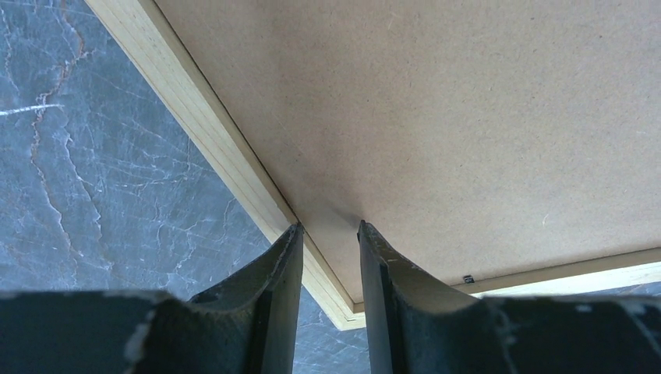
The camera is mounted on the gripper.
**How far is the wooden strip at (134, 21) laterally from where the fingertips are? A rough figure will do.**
6 cm to the left

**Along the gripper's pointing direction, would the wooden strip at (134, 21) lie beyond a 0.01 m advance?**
yes

